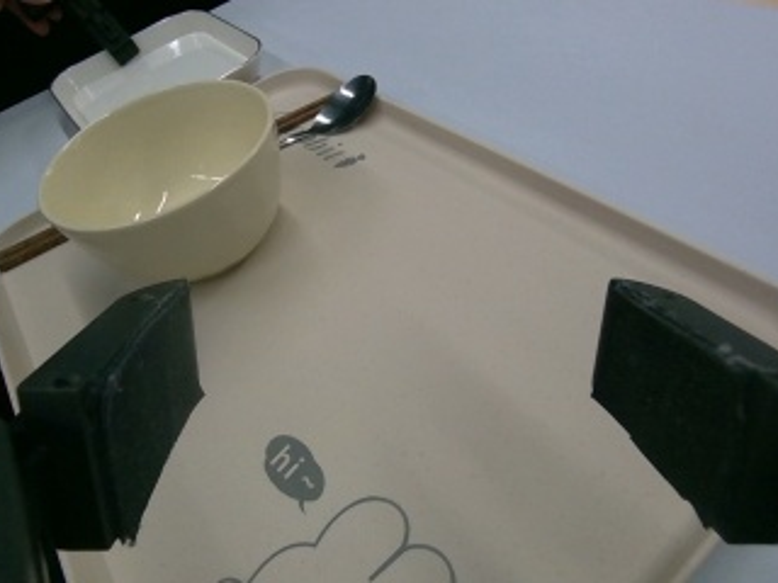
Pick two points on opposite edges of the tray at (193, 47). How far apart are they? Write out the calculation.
Real size ≈ 17.6 cm
Edge pixels: (55, 92), (249, 36)
Apparent size = √((249 − 55)² + (92 − 36)²) = 202 px
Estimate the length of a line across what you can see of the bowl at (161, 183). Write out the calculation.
Real size ≈ 12.0 cm
Edge pixels: (42, 180), (278, 180)
Apparent size = 278 − 42 = 236 px
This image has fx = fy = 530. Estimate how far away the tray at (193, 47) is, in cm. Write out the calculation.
Distance from the camera = focal length × real size / apparent size = 530 × 17.6 / 202 = 46.2 cm
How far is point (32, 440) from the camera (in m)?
0.066
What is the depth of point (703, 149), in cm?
27.5
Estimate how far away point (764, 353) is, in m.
0.071
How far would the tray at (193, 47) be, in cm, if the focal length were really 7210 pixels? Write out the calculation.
Distance from the camera = focal length × real size / apparent size = 7210 × 17.6 / 202 = 628.2 cm
